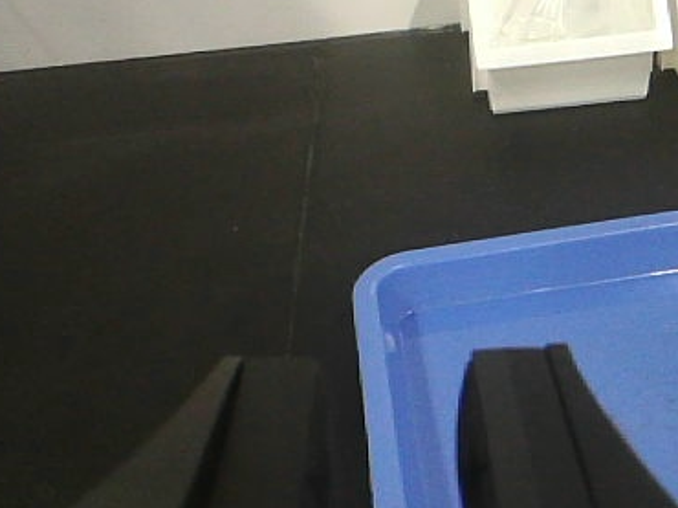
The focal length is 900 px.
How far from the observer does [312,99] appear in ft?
2.664

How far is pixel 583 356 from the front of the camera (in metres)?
0.499

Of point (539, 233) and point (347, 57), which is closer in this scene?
point (539, 233)

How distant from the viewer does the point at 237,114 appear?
80.8cm

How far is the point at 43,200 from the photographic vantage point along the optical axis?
72.8 cm

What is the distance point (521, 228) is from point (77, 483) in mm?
312

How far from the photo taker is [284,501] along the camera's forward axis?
89 millimetres

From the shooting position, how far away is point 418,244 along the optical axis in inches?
23.98

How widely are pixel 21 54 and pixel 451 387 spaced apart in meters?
0.664

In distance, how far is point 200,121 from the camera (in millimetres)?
807

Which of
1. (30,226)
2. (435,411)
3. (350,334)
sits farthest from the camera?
(30,226)

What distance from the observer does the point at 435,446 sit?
18.26 inches

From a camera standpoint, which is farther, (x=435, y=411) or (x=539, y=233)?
(x=539, y=233)

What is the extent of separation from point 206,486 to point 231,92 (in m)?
0.781

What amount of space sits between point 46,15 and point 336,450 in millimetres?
641

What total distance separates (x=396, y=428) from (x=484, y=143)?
32.3cm

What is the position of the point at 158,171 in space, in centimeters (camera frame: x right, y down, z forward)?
(-14.6, -6.7, 74.4)

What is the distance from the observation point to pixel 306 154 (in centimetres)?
73.0

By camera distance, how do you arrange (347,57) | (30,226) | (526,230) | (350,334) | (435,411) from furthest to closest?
1. (347,57)
2. (30,226)
3. (526,230)
4. (350,334)
5. (435,411)

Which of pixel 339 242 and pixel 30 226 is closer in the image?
pixel 339 242

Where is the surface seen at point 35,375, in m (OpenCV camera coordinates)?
(-0.179, 0.071, 0.559)

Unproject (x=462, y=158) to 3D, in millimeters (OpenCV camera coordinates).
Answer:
(96, -73, 693)

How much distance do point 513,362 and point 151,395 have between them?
0.445 metres
